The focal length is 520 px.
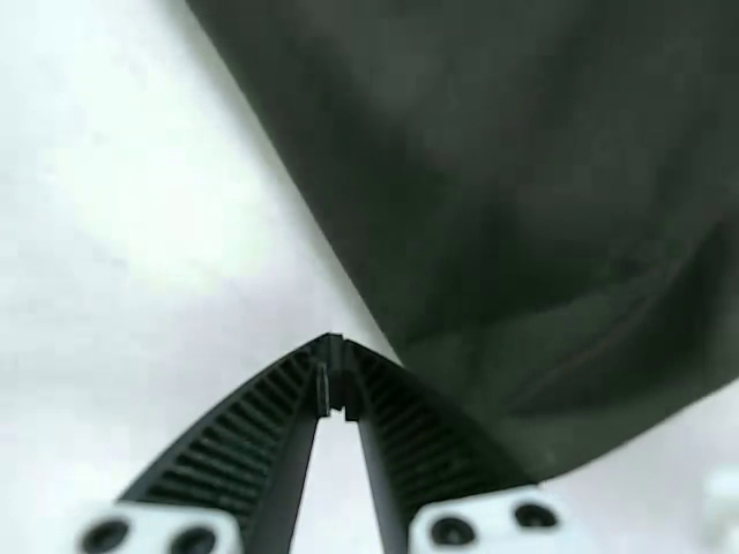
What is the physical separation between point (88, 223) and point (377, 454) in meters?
0.099

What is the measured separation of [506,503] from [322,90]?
9.3 centimetres

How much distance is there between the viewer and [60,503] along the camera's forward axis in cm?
16.4

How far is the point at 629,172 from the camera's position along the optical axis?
0.410 feet

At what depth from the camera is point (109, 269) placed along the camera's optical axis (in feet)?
0.465

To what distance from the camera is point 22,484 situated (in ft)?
0.535

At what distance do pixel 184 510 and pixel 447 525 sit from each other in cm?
3.7

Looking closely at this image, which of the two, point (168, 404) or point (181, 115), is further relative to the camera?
point (168, 404)

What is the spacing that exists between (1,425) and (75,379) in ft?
0.099

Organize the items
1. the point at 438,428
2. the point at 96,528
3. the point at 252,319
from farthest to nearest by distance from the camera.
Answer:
the point at 252,319 > the point at 438,428 > the point at 96,528

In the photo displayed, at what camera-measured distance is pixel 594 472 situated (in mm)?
157

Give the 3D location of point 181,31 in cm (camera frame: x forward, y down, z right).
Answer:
(12.4, -5.8, -4.4)

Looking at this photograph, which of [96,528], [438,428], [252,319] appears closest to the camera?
[96,528]

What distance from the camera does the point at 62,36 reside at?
0.125 metres

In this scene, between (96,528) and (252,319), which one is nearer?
(96,528)

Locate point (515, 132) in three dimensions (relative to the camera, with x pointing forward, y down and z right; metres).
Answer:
(0.123, -0.034, 0.034)

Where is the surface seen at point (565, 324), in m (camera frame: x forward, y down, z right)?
(0.136, 0.013, 0.051)

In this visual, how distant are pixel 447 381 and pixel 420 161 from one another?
59 mm

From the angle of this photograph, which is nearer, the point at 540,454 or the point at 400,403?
the point at 400,403

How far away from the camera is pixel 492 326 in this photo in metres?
0.138

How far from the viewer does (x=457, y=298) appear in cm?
13.6

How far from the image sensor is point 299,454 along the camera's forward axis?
0.103 metres

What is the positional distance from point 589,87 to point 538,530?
0.096m
